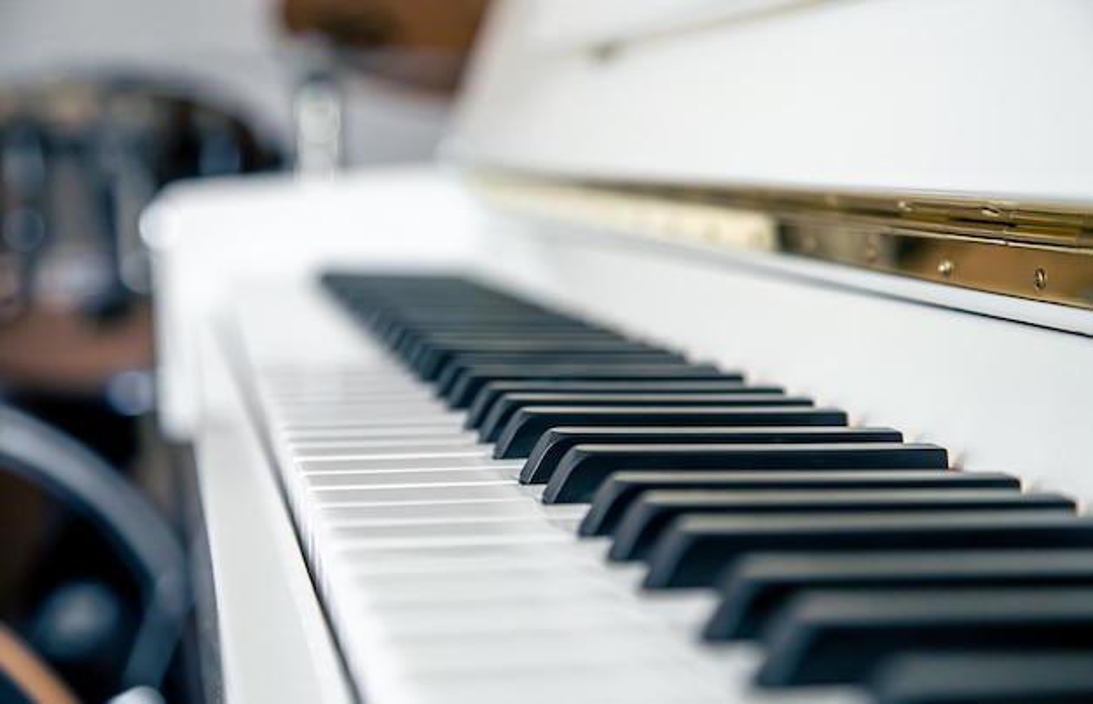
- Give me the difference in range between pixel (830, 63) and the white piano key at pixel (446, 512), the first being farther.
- It's 11.9 centimeters deeper.
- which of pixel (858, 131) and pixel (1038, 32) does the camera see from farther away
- Looks like pixel (858, 131).
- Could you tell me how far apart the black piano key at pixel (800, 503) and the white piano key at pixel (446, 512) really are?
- They're about 7.6 centimeters apart.
